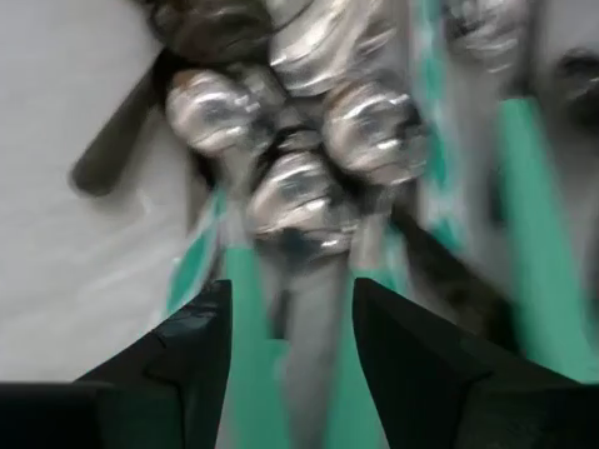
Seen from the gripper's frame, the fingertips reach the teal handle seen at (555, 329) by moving 3 in right, 1 in down and 0 in forward.
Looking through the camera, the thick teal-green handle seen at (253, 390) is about 5 in away.
